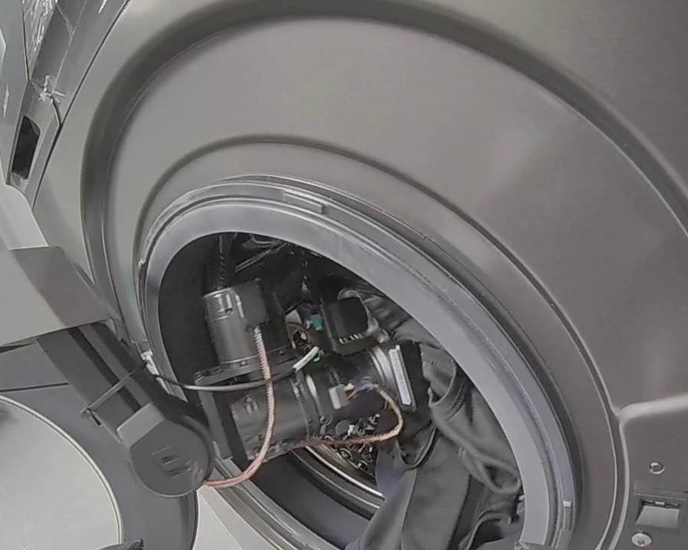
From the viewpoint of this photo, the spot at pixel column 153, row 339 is 29.8 cm away.
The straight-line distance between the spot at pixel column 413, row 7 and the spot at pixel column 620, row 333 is 10.8 cm.
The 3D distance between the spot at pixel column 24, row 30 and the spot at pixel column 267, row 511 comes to 44.3 cm.
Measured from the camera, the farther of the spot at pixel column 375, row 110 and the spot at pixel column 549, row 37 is the spot at pixel column 375, row 110.
